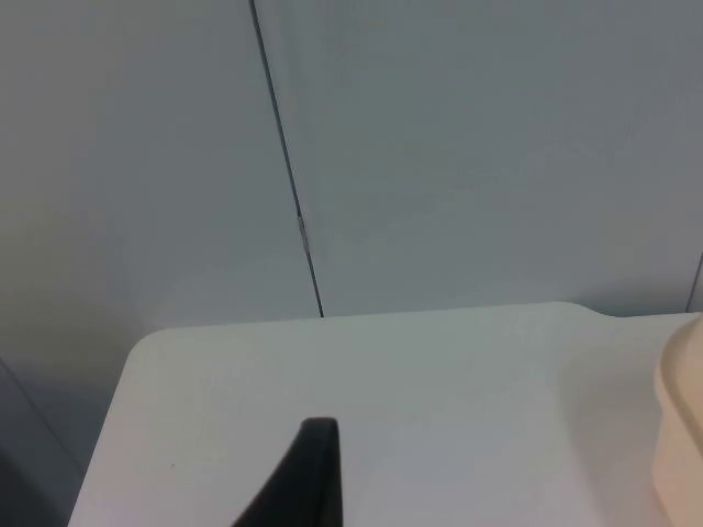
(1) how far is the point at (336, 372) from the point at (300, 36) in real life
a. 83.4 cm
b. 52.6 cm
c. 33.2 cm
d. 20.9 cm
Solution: c
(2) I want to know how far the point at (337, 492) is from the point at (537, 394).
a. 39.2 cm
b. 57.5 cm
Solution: b
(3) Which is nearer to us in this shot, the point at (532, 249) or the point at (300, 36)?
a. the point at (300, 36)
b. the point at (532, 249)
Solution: a
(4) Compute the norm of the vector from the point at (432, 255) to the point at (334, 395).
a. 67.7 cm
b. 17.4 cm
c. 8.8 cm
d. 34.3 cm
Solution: b
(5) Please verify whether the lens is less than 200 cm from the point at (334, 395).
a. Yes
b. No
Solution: a
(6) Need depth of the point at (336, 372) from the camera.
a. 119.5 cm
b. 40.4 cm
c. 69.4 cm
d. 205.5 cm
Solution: c
